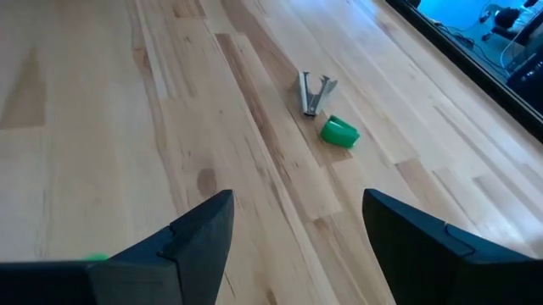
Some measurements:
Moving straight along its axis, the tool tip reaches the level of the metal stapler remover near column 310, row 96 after 8.8 in.
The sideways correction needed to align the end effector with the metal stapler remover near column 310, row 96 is 1.1 in right.
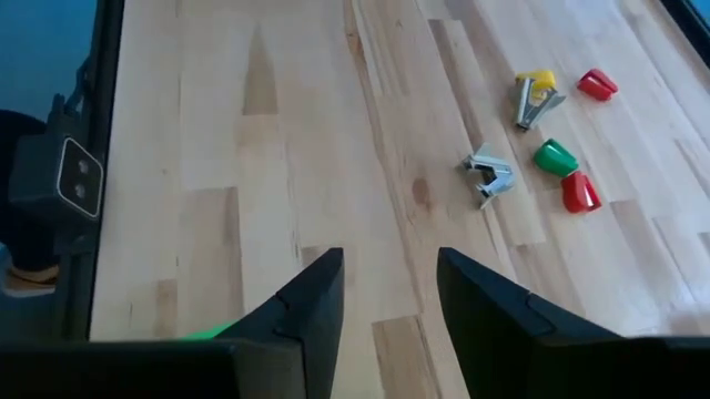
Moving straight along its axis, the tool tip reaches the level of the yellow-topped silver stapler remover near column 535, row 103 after 11.8 in.
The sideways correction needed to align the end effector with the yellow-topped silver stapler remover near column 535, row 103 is 6.8 in right.
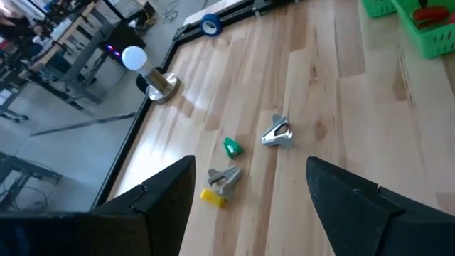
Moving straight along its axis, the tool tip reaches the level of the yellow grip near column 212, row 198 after 8.1 in.
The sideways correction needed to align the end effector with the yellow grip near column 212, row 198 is 1.4 in left.
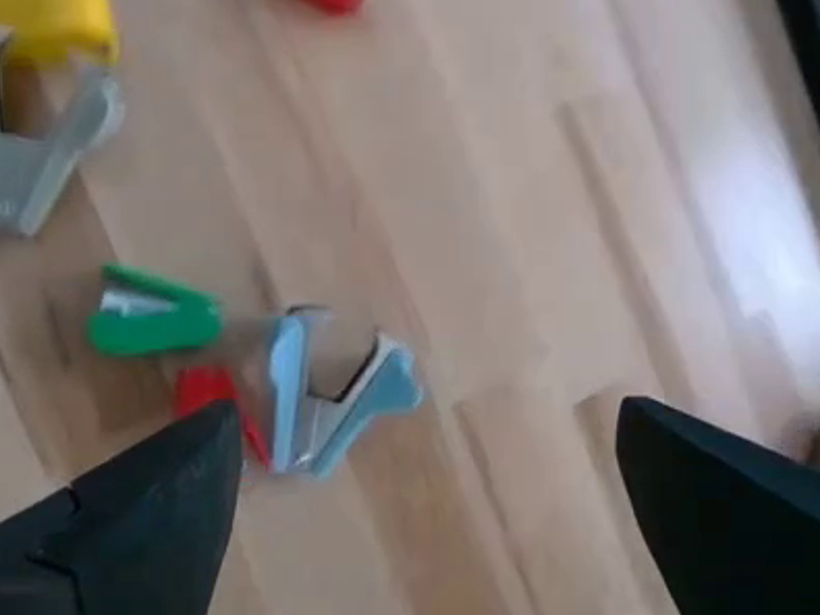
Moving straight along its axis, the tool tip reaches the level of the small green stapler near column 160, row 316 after 3.7 in.
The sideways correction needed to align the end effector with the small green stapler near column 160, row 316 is 3.0 in left.
